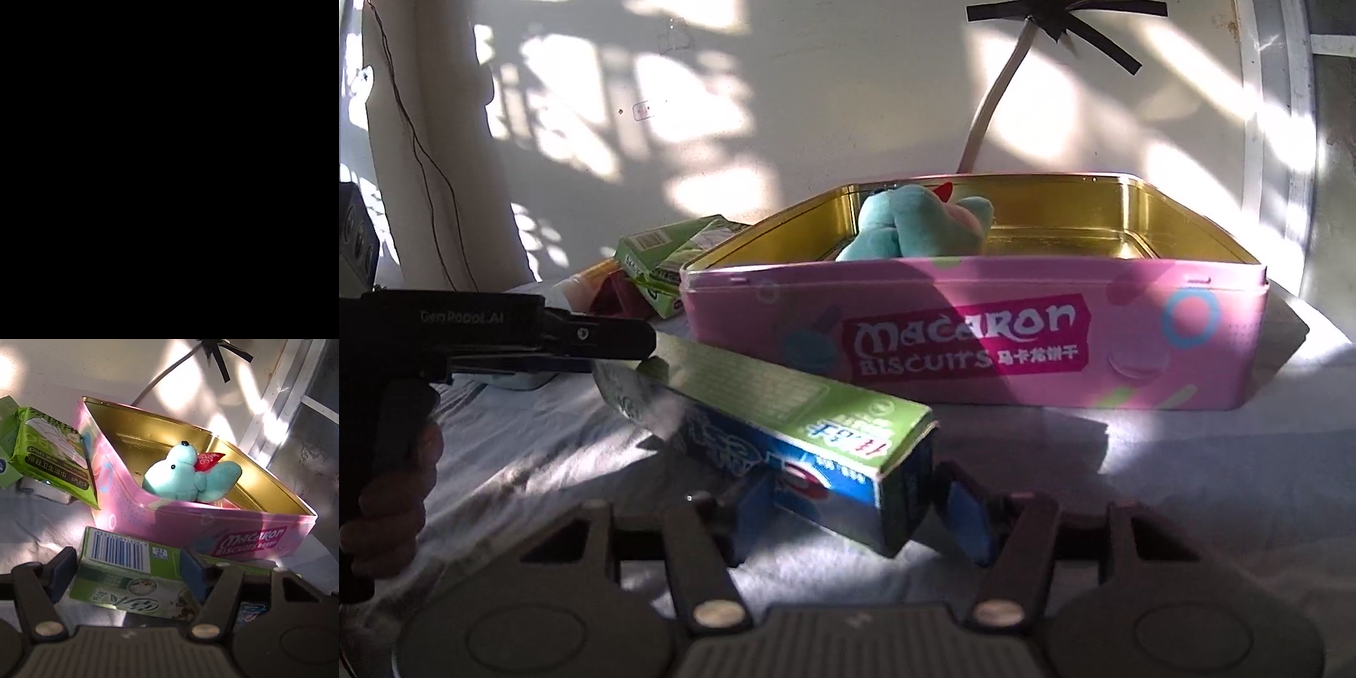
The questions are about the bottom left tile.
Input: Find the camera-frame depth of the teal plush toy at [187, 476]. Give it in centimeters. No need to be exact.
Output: Maybe 28 cm.
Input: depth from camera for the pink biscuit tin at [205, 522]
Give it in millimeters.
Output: Around 221 mm.
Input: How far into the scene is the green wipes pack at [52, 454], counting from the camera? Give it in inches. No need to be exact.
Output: About 9 in from the camera.
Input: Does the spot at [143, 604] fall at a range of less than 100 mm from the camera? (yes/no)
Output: No
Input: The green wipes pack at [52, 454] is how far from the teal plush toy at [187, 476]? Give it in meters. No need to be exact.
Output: It's about 0.14 m.
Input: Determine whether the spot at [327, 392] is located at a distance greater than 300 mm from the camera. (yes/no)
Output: Yes
